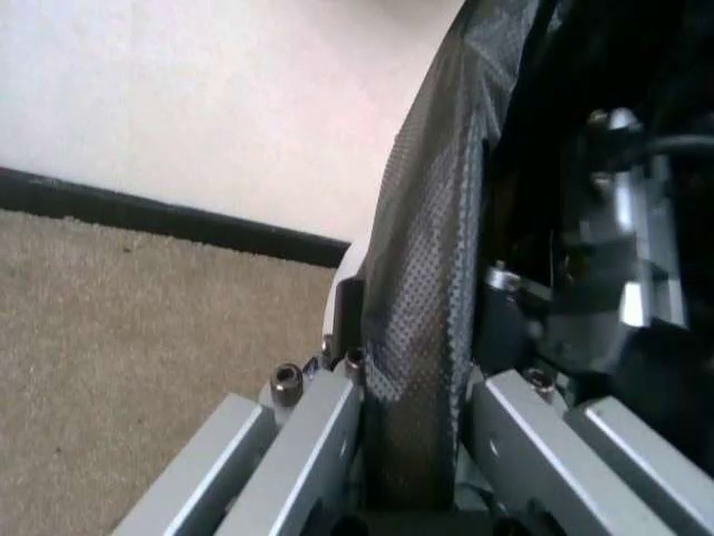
Question: Looking at this photo, what's the depth of the spot at pixel (373,412) in centimetres?
Answer: About 8.7 cm from the camera.

Question: please estimate depth for the spot at pixel (138,333)
Report lengths in centimetres.
Answer: I'd say 47.6 cm.

Question: Figure out whether the spot at pixel (391,380) or the spot at pixel (148,329) is nearer the camera.
Answer: Closer: the spot at pixel (391,380)

